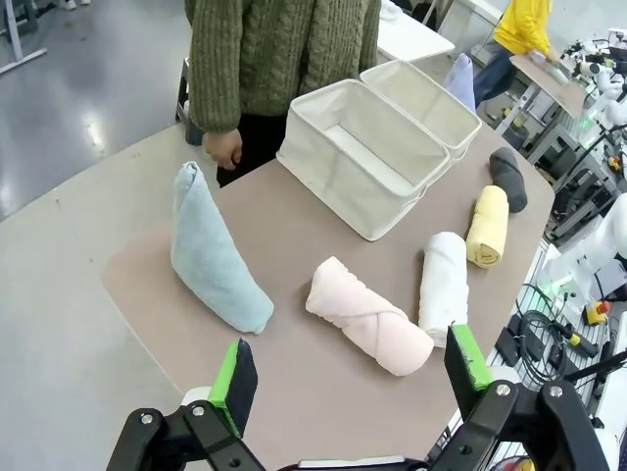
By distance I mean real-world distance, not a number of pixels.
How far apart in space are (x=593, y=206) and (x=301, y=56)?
227.6 cm

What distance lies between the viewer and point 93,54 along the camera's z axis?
6.544 ft

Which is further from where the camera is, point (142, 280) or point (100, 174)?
point (100, 174)

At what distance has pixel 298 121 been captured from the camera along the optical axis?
2.013 ft

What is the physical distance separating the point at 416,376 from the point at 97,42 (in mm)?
2913

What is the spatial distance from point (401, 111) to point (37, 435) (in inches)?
60.82

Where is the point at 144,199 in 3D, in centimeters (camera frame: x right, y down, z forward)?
(-76.9, -20.6, 156.7)

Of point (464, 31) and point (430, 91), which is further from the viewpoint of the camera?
point (464, 31)

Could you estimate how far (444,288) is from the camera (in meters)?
0.61

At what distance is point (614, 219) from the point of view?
0.73 metres

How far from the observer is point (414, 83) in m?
0.79

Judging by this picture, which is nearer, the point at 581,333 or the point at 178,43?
the point at 581,333

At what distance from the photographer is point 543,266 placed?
0.98 meters

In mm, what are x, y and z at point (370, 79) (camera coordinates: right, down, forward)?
(145, -366, 734)

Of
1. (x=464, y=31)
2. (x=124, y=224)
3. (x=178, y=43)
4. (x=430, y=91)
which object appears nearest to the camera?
(x=430, y=91)

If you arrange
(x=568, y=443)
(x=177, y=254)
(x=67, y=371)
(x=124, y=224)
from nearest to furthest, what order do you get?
(x=568, y=443) < (x=177, y=254) < (x=67, y=371) < (x=124, y=224)

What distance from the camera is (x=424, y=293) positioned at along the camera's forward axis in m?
0.63

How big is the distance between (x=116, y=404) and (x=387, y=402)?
1036mm

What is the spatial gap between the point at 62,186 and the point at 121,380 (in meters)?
0.96

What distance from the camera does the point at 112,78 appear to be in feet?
6.39

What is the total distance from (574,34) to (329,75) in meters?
3.69

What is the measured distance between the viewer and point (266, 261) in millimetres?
628

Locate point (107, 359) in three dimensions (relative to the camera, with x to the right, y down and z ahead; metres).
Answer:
(-0.755, 0.442, 1.157)
